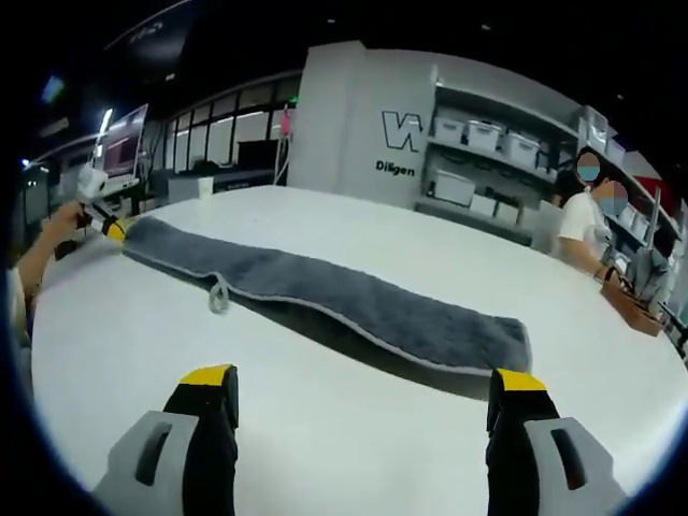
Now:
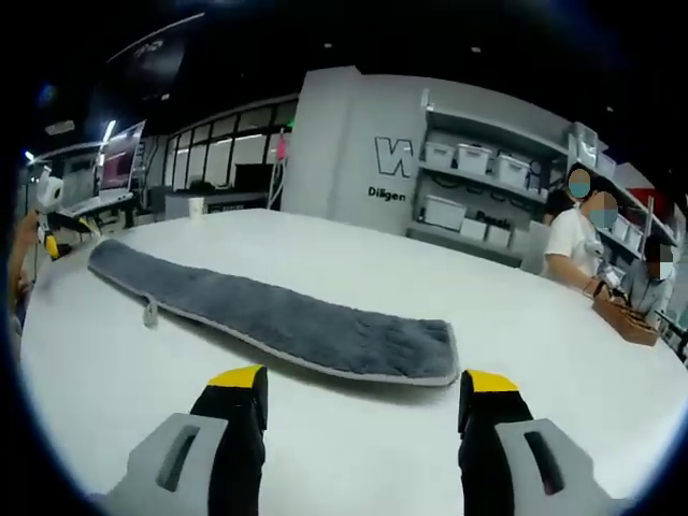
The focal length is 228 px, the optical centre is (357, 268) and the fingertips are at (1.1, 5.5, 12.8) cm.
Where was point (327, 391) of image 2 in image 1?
[397, 378]
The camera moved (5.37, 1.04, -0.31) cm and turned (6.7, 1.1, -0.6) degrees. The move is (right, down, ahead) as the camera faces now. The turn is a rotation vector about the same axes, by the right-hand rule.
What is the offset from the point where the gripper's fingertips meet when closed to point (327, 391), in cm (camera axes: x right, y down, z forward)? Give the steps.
Match in image 1: (397, 378)
Lens distortion: too large to triangulate
Estimated depth ≈ 18.0 cm
Right of the camera ≈ -2.6 cm
Down from the camera ≈ 10.9 cm
From the fingertips = (right, down, depth) - fingertips = (-2.6, 10.9, 18.0) - (1.1, 5.5, 12.8) = (-3.7, 5.4, 5.2) cm
Between the fingers? no
